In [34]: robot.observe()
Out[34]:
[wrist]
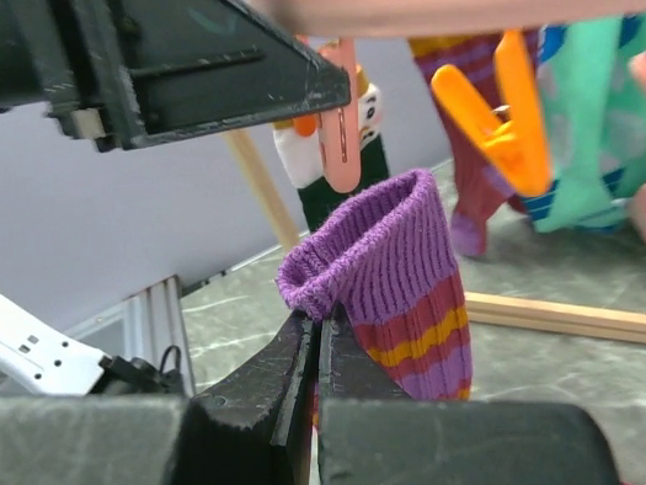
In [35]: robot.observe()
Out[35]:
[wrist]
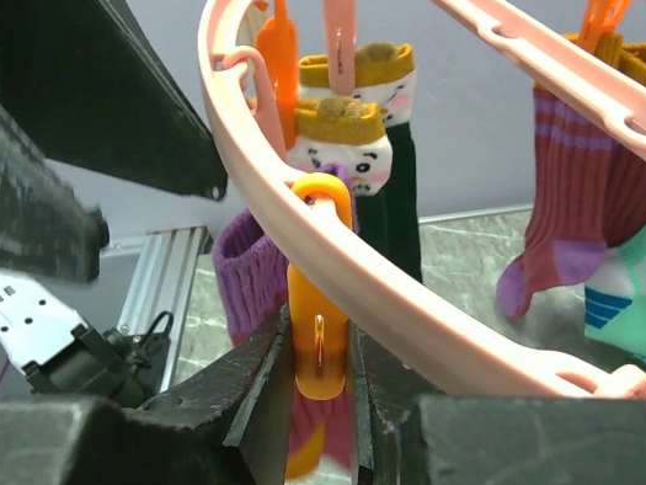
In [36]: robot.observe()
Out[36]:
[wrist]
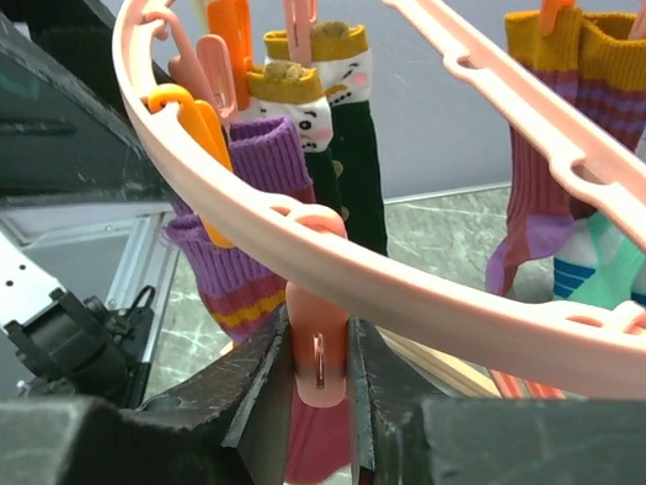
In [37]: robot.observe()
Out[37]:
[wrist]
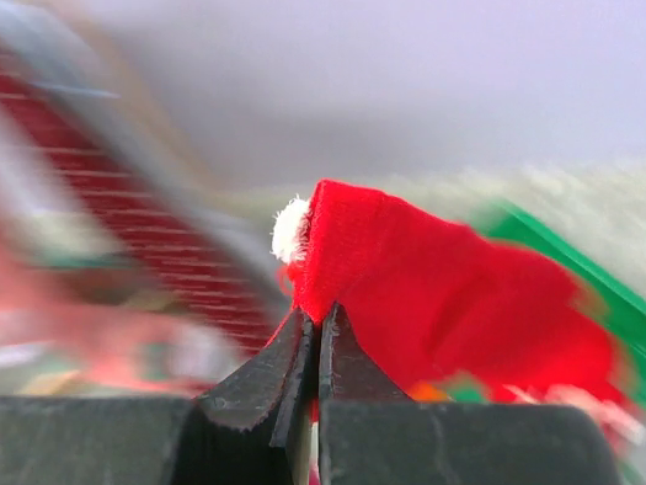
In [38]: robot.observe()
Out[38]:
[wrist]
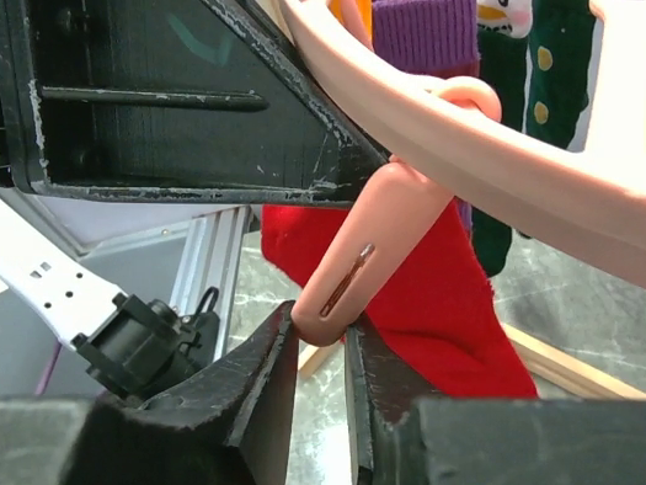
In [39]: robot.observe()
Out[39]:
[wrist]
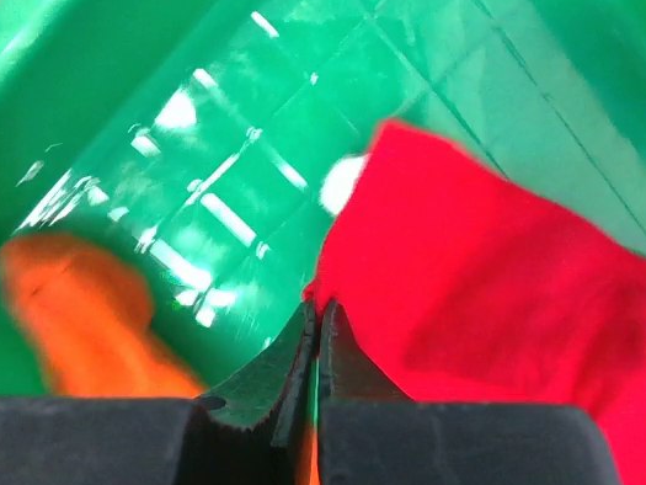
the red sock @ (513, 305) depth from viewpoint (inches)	6.6
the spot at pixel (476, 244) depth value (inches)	6.4
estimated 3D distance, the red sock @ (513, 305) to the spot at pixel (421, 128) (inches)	2.7
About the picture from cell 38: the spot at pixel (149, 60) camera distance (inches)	4.4
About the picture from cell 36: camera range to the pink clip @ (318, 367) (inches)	5.2
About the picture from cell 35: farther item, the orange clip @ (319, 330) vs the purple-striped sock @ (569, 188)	purple-striped sock
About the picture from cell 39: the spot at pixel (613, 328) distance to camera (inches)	6.7
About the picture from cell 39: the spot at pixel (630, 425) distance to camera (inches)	7.0
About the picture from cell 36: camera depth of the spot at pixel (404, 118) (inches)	26.3
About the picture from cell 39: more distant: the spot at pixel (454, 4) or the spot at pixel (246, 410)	spot at pixel (454, 4)
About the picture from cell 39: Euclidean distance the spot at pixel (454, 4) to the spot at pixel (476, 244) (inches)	3.0
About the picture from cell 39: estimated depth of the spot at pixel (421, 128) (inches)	6.2
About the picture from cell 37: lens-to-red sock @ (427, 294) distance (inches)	5.7
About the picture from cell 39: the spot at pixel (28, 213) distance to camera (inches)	6.4
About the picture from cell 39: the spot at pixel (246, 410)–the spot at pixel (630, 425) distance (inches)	6.8
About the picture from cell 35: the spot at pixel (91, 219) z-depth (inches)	3.2
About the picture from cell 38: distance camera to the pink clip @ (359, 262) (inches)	4.4
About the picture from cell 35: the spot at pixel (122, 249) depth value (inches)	29.3
